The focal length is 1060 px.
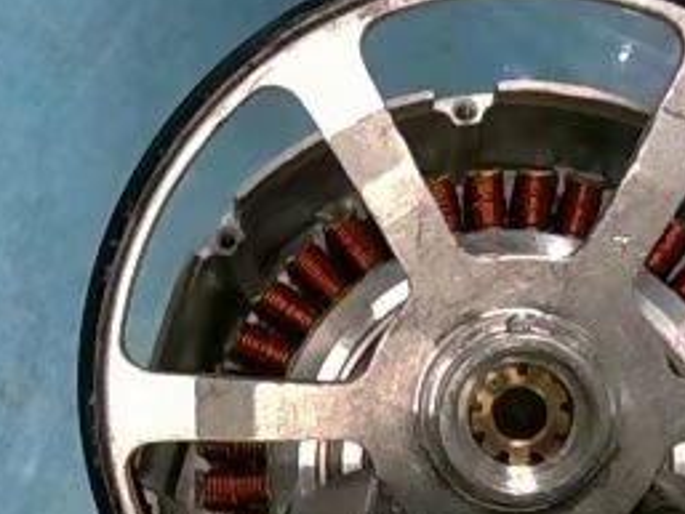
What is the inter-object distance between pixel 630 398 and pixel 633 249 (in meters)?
0.01

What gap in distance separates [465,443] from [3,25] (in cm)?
12.6

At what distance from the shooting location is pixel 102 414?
10.1cm

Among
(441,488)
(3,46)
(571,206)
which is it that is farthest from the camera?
(3,46)

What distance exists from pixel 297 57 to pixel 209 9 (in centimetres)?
9.2

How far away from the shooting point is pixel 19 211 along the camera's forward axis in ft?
0.57

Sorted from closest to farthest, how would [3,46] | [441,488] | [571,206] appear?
[441,488] → [571,206] → [3,46]

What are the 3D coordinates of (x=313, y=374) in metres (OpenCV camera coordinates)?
(-0.003, 0.012, 0.111)

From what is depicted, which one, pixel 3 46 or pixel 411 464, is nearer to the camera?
pixel 411 464

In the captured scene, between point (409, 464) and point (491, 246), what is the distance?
29mm

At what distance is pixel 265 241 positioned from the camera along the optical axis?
0.12 m

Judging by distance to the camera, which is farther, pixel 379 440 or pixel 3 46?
pixel 3 46

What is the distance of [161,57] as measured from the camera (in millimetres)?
183

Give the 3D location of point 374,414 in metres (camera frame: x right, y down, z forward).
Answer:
(0.003, 0.014, 0.096)

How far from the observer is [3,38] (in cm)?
18.5

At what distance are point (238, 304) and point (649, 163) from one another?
0.04 meters

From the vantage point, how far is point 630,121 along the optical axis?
0.380ft

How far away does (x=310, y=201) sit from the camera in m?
0.12

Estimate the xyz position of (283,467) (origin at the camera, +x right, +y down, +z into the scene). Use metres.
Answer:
(-0.006, 0.022, 0.109)

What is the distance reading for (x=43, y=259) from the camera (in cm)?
17.1

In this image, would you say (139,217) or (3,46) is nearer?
(139,217)

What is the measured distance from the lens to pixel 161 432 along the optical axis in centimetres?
9.9

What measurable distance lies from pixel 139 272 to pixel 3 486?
0.07 m
